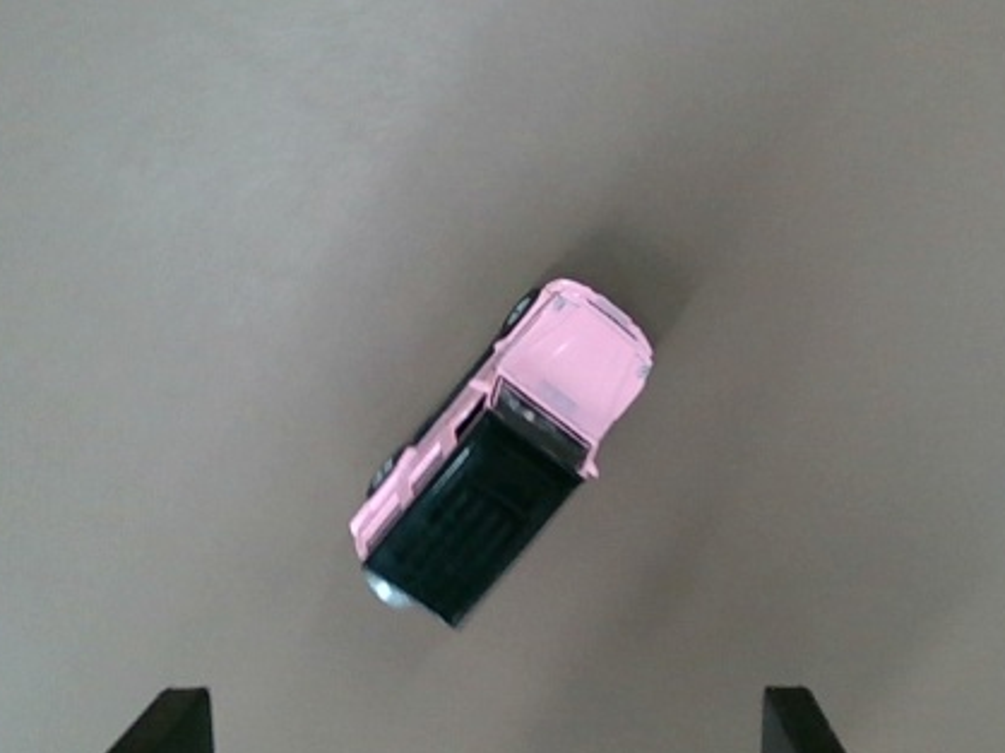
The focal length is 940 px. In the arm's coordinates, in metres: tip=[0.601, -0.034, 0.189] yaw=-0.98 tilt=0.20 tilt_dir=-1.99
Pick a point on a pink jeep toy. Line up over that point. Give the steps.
Pink jeep toy: at (498, 453)
Where the gripper would land: (467, 418)
Gap right in the picture: about 0.010 m
Gap up in the picture: about -0.010 m
Picture right, in the arm's axes = (cos(yaw), sin(yaw)) = (cos(-0.98), sin(-0.98)) = (0.557, -0.830)
Picture up, in the arm's axes = (-sin(yaw), cos(yaw)) = (0.830, 0.557)
Move = gap right * picture right + gap up * picture up = 0.010 * (0.557, -0.830) + (-0.010) * (0.830, 0.557) = (-0.003, -0.014) m
Target = tip + move = (0.601, -0.034) + (-0.003, -0.014) = (0.598, -0.048) m
Distance to move = sqrt((-0.003)^2 + (-0.014)^2) = 0.014 m
Lined up before the move (within 0.02 m)? 0.014 < 0.02, so yes
